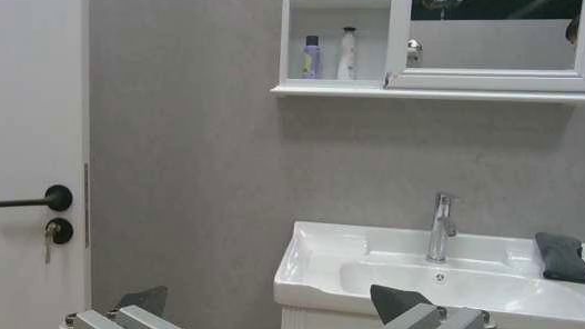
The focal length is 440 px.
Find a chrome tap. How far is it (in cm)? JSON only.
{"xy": [443, 227], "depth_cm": 114.1}
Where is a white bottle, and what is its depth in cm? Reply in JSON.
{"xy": [348, 57], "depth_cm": 116.5}
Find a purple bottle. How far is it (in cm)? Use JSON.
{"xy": [313, 53], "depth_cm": 116.4}
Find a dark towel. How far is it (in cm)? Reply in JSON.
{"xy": [564, 265], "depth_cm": 105.5}
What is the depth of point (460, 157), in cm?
118.7
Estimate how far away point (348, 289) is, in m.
1.004
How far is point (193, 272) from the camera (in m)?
1.390
